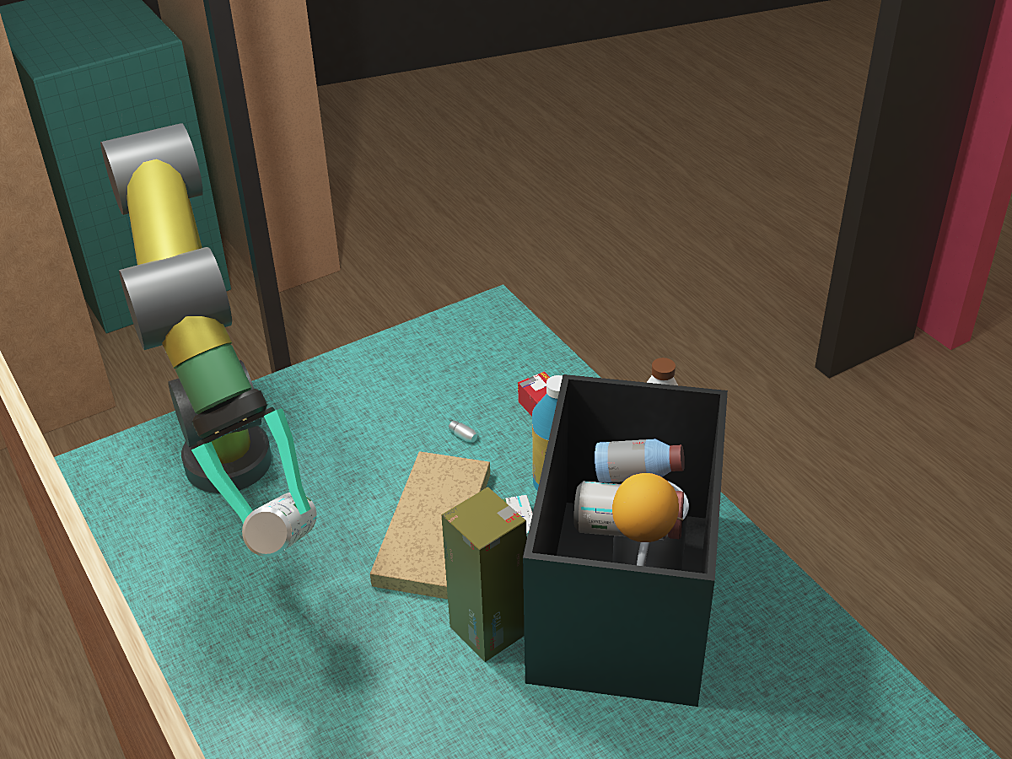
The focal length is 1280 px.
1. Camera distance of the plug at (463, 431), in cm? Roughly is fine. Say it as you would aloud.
One hundred seventy-eight centimetres.
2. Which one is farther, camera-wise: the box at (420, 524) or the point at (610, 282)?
The point at (610, 282).
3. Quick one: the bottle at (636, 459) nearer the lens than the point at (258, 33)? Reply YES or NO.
YES.
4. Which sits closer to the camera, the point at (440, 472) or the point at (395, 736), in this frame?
The point at (395, 736).
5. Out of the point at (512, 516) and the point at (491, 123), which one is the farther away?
The point at (491, 123).
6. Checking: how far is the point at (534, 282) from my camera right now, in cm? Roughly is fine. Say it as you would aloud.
Three hundred fifty-three centimetres.
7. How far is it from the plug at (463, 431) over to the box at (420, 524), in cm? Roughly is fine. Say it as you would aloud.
Nineteen centimetres.
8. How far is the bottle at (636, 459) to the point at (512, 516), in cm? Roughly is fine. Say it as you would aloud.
Seventeen centimetres.
